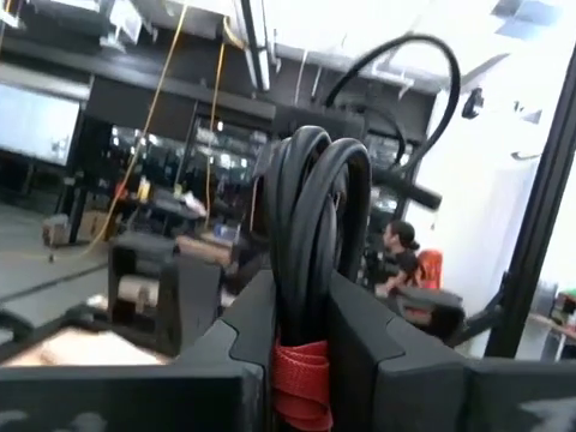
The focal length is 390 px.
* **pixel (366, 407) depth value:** 2.6 in
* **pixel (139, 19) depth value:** 185.7 in
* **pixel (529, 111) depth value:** 159.2 in
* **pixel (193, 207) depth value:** 180.3 in
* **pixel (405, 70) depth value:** 181.3 in
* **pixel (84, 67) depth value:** 187.8 in
